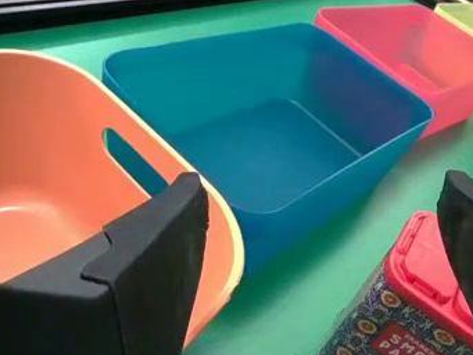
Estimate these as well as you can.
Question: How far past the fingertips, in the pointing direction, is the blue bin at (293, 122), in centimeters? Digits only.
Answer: 25.6

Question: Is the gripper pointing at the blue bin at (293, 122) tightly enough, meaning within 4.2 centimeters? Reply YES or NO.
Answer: NO

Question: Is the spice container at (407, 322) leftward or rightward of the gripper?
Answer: right

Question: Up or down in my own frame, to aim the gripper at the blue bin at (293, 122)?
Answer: down

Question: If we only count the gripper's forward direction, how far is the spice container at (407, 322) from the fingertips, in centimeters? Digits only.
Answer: 4.1

